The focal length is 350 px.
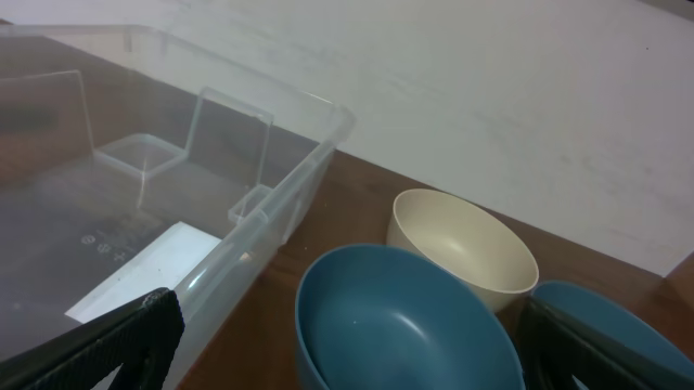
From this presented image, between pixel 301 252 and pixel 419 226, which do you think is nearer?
pixel 301 252

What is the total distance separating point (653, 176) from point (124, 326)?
696mm

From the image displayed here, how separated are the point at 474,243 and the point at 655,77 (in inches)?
13.39

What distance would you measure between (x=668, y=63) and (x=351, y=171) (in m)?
0.452

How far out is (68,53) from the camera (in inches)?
12.36

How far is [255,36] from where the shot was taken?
0.548 meters

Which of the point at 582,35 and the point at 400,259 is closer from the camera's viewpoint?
the point at 400,259

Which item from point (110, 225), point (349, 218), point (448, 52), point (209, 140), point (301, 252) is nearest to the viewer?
point (110, 225)

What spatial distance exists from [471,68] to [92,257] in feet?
1.670

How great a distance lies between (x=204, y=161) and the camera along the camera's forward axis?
42.7 cm

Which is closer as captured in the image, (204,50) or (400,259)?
(400,259)

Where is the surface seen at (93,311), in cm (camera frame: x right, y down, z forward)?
(-17.3, 8.2, 24.2)

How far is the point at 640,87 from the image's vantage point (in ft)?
1.585

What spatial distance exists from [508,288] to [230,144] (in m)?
0.353

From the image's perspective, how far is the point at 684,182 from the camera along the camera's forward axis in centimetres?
52.9

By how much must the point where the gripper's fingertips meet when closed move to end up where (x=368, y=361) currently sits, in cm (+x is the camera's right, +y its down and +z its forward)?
(2.0, 10.1, 18.8)

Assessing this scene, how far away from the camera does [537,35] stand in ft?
1.566

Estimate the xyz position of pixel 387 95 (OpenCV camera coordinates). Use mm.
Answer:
(69, -153, 552)

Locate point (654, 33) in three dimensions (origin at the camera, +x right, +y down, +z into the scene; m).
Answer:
(0.403, -0.208, 0.452)

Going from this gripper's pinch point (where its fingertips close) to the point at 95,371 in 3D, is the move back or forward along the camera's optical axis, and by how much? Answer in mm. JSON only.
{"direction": "back", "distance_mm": 29}

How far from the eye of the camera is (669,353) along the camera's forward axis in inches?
13.88

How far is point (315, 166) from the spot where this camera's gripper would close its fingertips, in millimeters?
167

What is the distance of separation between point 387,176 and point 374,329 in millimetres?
319

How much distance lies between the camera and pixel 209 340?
24.9cm

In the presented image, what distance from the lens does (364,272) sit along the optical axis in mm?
309

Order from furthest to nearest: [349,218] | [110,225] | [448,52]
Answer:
[448,52], [349,218], [110,225]

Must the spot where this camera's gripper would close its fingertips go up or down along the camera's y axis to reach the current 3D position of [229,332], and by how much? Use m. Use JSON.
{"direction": "down", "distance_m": 0.071}
